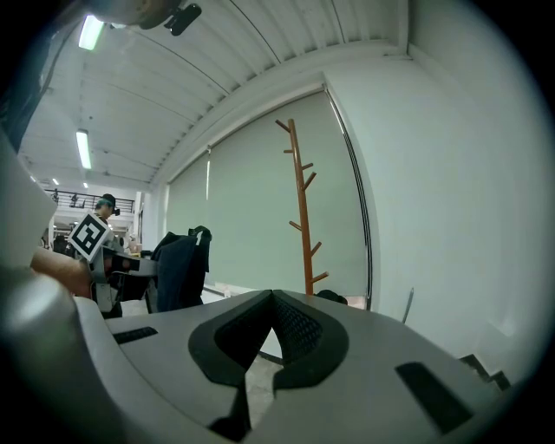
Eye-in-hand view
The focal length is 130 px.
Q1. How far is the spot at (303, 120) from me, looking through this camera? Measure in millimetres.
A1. 965 millimetres

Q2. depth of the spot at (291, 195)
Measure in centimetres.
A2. 101.1 centimetres

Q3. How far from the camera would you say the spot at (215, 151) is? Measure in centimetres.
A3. 148.4 centimetres

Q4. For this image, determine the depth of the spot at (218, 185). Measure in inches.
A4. 55.5 inches

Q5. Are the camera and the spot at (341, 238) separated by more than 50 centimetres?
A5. yes

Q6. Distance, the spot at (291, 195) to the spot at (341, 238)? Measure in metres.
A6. 0.488 metres

